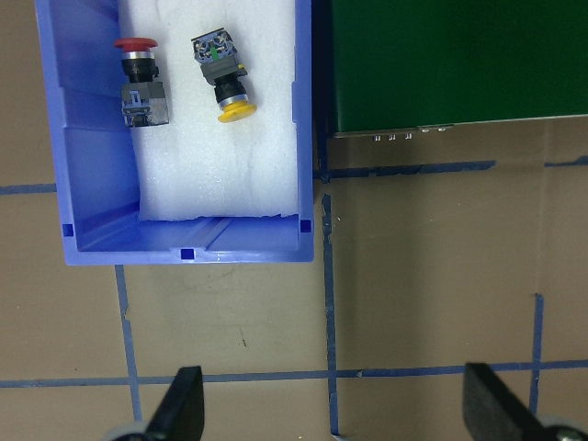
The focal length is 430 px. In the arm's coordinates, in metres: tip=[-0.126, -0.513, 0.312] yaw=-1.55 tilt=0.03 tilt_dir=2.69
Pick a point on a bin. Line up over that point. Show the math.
Bin: pixel (184, 243)
Where the gripper would land: (313, 232)
Offset right in the picture ≈ -0.106 m
Offset up in the picture ≈ 0.017 m (as if seen from straight overhead; perspective puts the point's pixel below the landing spot)
Picture right, in the arm's axes = (cos(yaw), sin(yaw)) = (cos(-1.55), sin(-1.55)) = (0.021, -1.000)
Picture up, in the arm's axes = (-sin(yaw), cos(yaw)) = (1.000, 0.021)
Move = offset right · picture right + offset up · picture up = -0.106 · (0.021, -1.000) + 0.017 · (1.000, 0.021) = (0.015, 0.106) m
Target = tip + move = (-0.126, -0.513) + (0.015, 0.106) = (-0.111, -0.407) m
Length of the move = √(0.015² + 0.106²) = 0.107 m
Lined up before moving (within 0.02 m)? 0.107 ≥ 0.02, so no
